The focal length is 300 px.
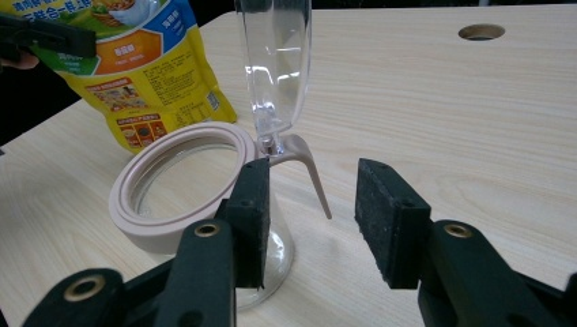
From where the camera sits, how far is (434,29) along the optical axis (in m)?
0.402

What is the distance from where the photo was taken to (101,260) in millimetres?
244

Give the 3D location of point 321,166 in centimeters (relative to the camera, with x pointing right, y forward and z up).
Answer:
(3.0, 26.3, -0.3)

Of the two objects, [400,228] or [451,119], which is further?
[451,119]

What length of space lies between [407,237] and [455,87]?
284 mm

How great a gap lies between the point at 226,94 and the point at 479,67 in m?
0.302

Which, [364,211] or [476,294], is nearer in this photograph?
[476,294]

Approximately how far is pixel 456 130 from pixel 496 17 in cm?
24.6

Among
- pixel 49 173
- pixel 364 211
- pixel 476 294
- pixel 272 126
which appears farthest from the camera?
pixel 49 173

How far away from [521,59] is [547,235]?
22.1 cm

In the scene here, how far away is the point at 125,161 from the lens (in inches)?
13.43

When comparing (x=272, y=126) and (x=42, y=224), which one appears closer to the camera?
(x=272, y=126)

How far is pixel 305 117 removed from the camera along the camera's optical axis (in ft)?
1.051

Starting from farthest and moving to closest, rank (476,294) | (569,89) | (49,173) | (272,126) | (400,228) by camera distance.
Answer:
(49,173)
(569,89)
(272,126)
(400,228)
(476,294)

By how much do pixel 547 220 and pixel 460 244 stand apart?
0.176 m

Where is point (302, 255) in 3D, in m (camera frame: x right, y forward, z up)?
(0.010, 0.206, -0.064)

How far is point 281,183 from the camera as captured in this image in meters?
0.260

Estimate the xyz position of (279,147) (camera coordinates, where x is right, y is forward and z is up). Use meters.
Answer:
(-0.004, 0.140, 0.007)

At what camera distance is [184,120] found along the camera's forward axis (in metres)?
0.299

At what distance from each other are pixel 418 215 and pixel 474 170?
0.187 meters

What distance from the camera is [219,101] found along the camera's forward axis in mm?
321

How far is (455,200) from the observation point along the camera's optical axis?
20.9cm

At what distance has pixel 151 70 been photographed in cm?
26.1
